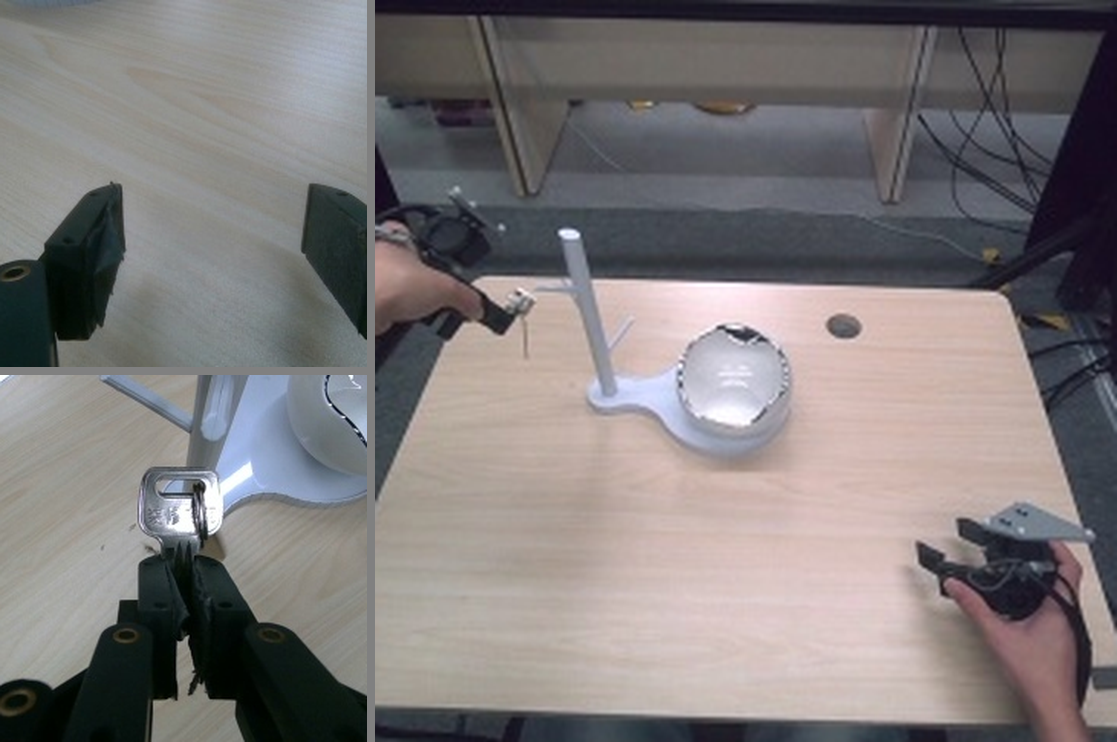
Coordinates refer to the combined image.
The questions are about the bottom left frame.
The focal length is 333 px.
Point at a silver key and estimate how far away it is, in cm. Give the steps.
Location: (179, 511)
Endpoints: (138, 511), (222, 511)
Span in pixels = 222 − 138 = 84 px
Physical span ≈ 3.0 cm
Distance = focal length × physical span ÷ span in pixels = 333 × 3.0 ÷ 84 = 11.9 cm
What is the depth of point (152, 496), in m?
0.12
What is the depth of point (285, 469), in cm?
29.6
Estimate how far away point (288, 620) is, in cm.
29.0
